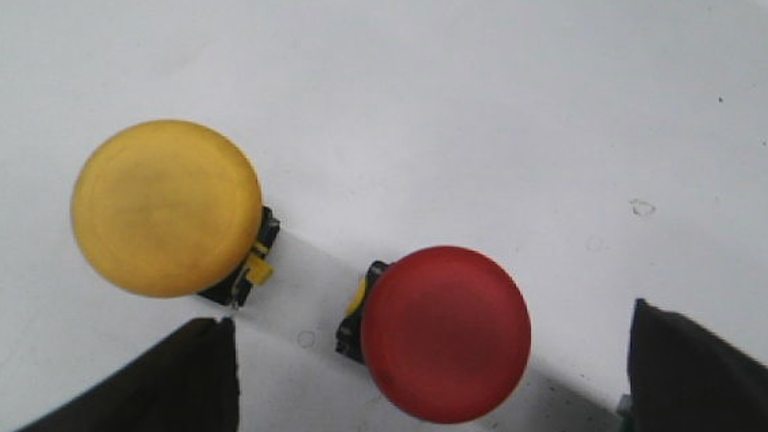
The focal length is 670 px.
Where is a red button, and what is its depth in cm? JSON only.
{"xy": [445, 319], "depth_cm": 14.8}
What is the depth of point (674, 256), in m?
0.243
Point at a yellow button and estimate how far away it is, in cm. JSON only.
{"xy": [166, 203], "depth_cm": 14.2}
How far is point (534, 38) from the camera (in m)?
0.251
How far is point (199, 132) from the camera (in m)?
0.147
